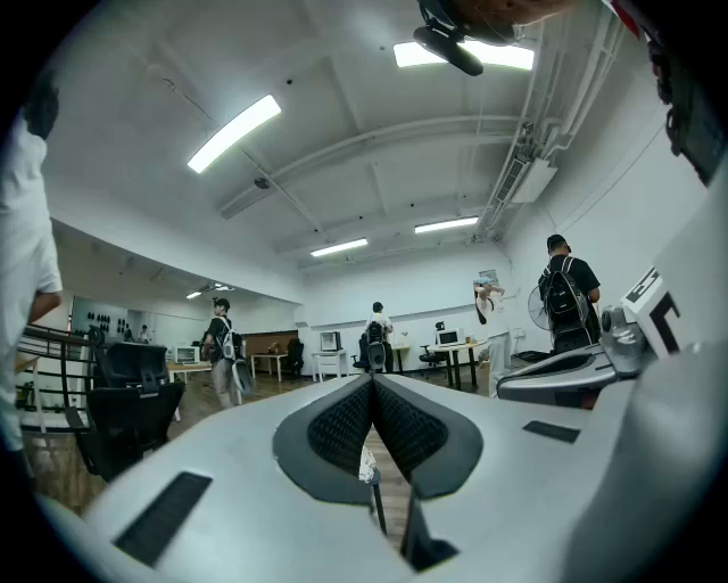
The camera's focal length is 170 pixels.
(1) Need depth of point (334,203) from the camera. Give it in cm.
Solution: Maybe 279.3 centimeters.
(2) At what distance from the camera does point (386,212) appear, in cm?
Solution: 296.6 centimeters.
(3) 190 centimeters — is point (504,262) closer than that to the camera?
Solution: no
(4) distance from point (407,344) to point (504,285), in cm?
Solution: Straight line: 270.1 centimeters.
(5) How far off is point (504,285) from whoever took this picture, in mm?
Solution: The depth is 3391 millimeters.
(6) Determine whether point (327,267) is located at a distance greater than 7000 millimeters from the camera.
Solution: no
